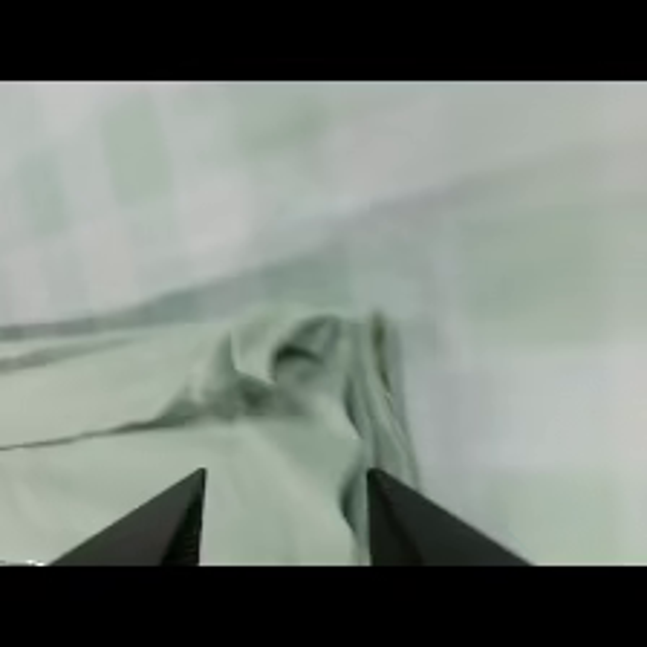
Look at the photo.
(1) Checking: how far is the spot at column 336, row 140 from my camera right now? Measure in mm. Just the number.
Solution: 214
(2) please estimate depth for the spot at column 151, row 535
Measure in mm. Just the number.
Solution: 144
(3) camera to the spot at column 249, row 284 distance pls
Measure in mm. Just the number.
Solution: 258
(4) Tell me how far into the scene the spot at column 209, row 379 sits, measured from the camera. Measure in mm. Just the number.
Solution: 280
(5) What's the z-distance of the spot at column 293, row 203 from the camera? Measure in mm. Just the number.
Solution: 233
